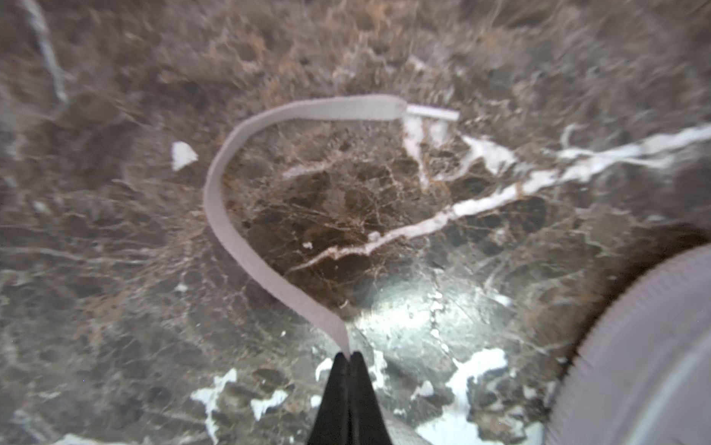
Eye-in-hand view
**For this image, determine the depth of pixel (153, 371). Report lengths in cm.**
Roughly 11.6 cm.

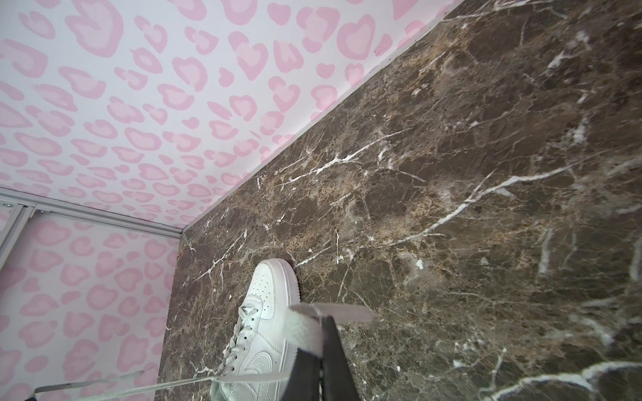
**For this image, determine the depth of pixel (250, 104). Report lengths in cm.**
Roughly 50.3 cm.

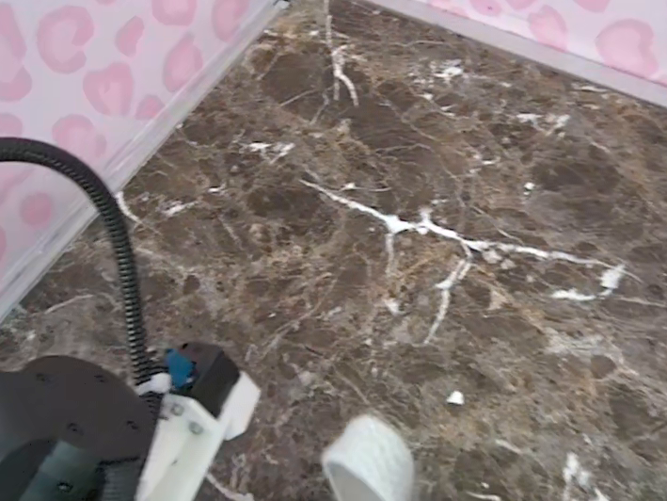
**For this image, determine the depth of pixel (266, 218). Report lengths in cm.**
Roughly 56.2 cm.

